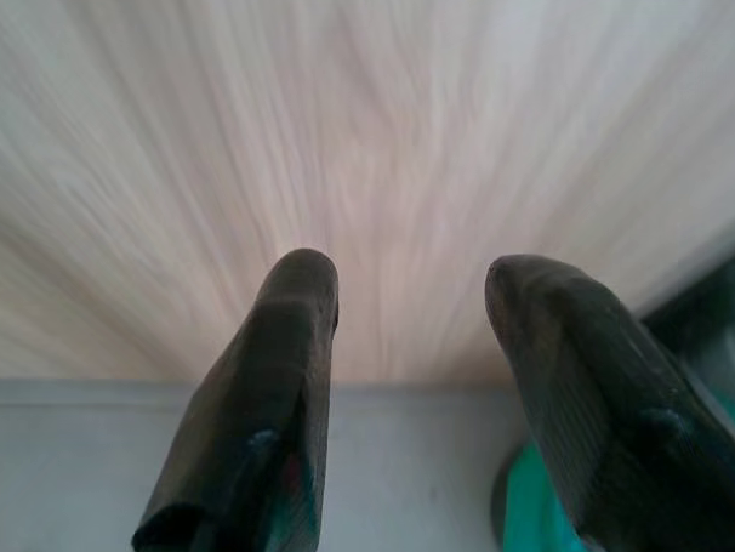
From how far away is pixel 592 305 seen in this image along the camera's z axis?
0.068 metres

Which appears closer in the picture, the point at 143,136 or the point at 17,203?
the point at 143,136

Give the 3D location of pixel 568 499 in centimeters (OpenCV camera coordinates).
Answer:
(2.9, 3.3, 7.0)

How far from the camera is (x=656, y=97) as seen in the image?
20.5 cm

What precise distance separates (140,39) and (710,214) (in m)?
0.308

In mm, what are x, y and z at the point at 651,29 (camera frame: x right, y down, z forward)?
(104, -90, 176)

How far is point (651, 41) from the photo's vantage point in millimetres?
181

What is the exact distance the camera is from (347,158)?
24.3cm

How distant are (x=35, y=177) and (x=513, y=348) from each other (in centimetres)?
27.9

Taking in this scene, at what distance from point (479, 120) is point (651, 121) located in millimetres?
78

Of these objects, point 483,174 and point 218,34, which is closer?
point 218,34

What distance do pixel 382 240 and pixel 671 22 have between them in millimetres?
186

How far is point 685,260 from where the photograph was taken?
12.91 inches

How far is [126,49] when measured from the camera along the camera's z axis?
188 millimetres

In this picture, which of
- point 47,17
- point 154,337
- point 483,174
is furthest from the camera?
point 154,337

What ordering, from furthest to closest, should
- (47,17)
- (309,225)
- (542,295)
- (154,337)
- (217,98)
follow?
(154,337), (309,225), (217,98), (47,17), (542,295)

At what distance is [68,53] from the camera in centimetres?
19.0

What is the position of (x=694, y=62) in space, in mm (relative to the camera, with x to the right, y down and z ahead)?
(128, -84, 189)

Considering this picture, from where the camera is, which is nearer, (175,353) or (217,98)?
(217,98)

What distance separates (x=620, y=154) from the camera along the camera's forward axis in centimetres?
23.7

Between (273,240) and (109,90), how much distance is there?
0.133 metres

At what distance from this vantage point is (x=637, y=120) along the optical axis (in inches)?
8.54

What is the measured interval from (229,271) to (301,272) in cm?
28.5
